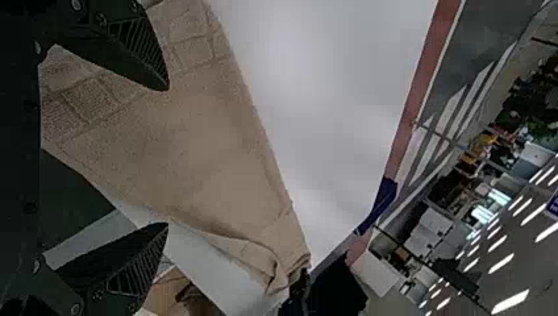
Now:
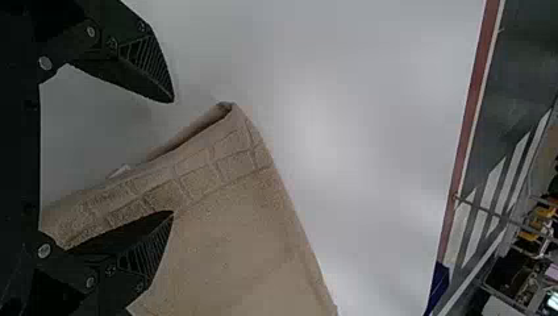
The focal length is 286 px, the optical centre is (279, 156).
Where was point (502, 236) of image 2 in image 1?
[447, 158]
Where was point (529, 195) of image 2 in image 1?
[479, 122]
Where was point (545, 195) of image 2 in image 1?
[492, 124]
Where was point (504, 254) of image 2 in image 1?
[446, 174]
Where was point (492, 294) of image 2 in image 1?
[430, 206]
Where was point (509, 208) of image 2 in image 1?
[459, 134]
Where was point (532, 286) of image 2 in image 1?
[463, 200]
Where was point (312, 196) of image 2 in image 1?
[271, 95]
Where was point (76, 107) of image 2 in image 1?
out of view
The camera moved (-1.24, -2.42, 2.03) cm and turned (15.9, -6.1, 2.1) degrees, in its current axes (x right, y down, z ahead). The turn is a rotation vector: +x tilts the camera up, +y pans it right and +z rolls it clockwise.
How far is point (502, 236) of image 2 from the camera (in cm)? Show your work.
Same point in image 1: (447, 158)
Lens distortion: small
Without the rotation = (447, 158) rotated by (-15.9, 6.1, -2.1) degrees = (501, 235)
Parallax in x = 501 - 502 = -1 px, too small to triangulate
Depth ~ 657.5 cm
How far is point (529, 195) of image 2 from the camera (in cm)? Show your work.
Same point in image 1: (479, 122)
Lens distortion: small
Without the rotation = (479, 122) rotated by (-15.9, 6.1, -2.1) degrees = (529, 194)
Parallax in y = 194 - 195 = -1 px, too small to triangulate
Depth ~ 632.8 cm
